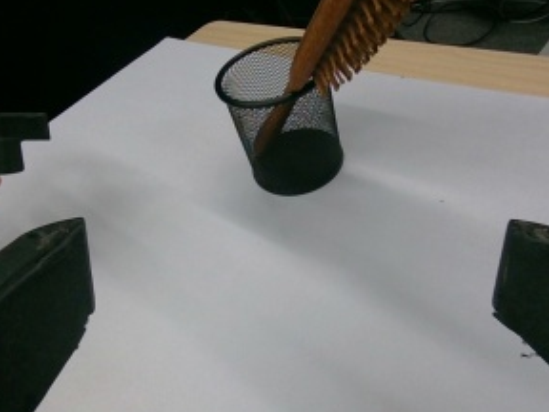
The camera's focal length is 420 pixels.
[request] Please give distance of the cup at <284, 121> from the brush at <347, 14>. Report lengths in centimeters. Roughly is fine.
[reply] around 9 centimeters
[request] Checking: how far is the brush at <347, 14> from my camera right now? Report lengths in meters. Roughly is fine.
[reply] around 0.22 meters
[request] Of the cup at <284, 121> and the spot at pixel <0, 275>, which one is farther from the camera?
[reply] the cup at <284, 121>
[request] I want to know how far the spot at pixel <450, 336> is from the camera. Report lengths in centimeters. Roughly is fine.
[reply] around 25 centimeters
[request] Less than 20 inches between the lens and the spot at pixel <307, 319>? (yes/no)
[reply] yes
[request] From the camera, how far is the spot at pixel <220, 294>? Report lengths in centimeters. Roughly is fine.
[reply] around 31 centimeters
